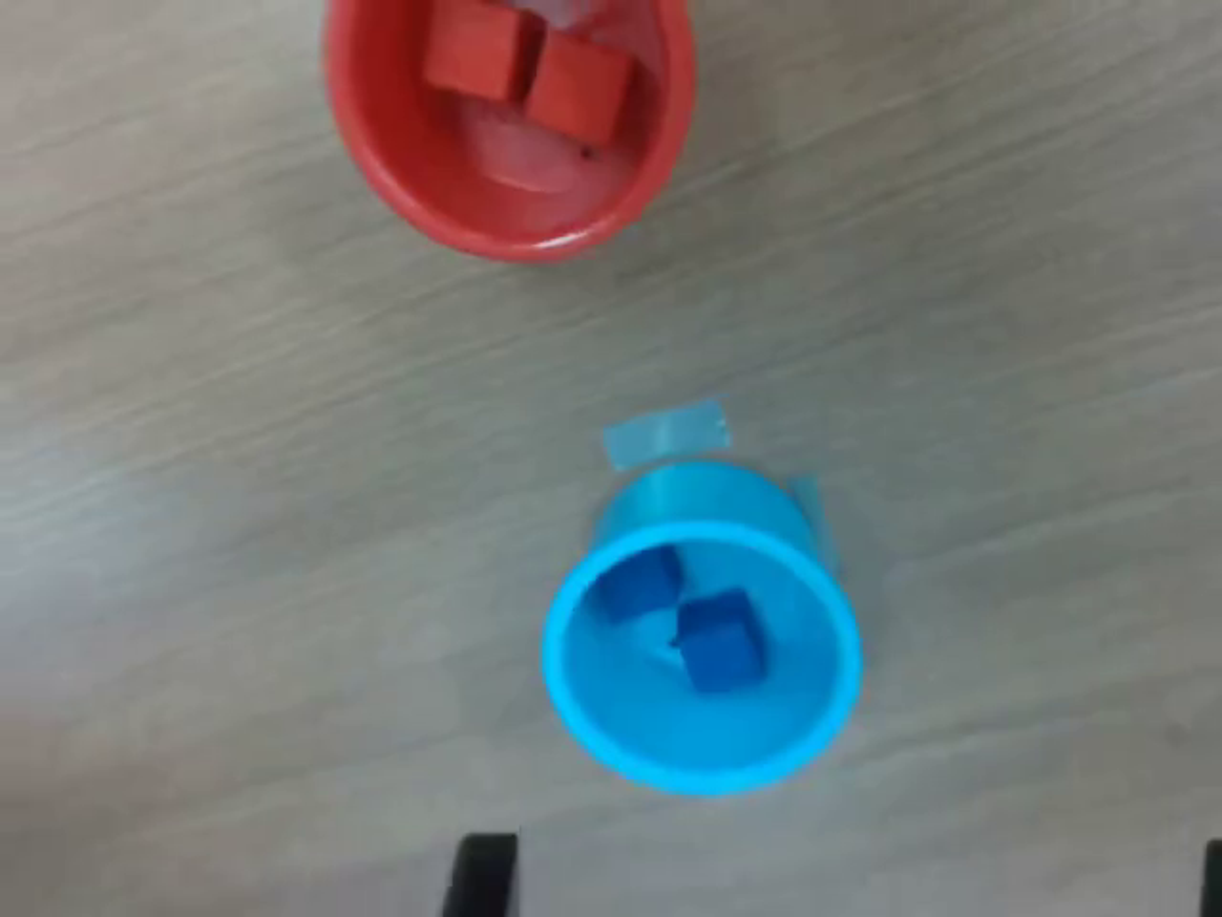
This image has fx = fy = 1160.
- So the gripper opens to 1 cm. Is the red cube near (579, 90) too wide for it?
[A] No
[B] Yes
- [B]
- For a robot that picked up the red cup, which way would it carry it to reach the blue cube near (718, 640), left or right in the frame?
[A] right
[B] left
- [A]
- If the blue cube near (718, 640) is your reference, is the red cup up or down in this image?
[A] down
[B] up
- [B]
